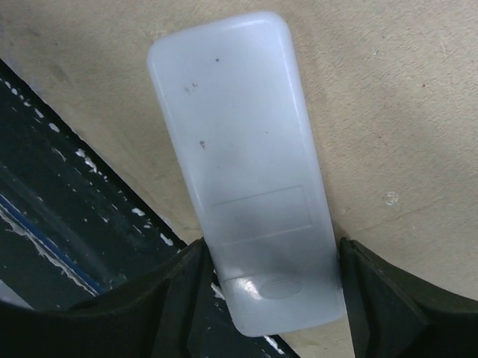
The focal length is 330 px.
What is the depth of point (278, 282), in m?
0.14
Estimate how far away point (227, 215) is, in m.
0.13
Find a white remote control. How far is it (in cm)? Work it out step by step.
Location: (243, 171)
Edges: (212, 22), (289, 331)
Size in the image = √((289 - 212)² + (331 - 22)²) = 318 px
Actual size ≈ 13.0 cm
Depth = focal length · actual size / size in the image = 330 · 13.0 / 318 = 13.5 cm
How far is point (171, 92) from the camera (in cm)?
11.8
